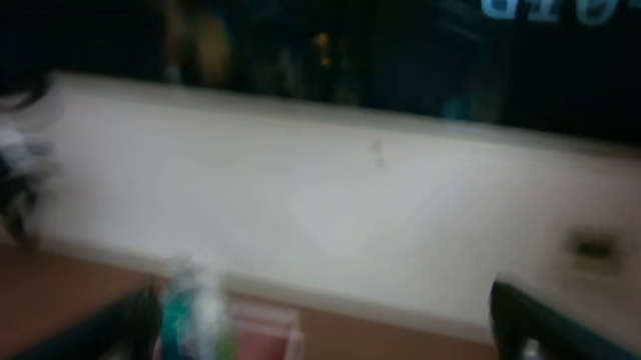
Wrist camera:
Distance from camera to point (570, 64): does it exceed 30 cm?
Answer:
yes
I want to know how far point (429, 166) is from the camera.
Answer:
That's 60.7 cm.
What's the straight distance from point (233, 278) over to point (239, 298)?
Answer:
I get 7.3 cm.
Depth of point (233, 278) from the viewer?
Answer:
69.3 cm from the camera.
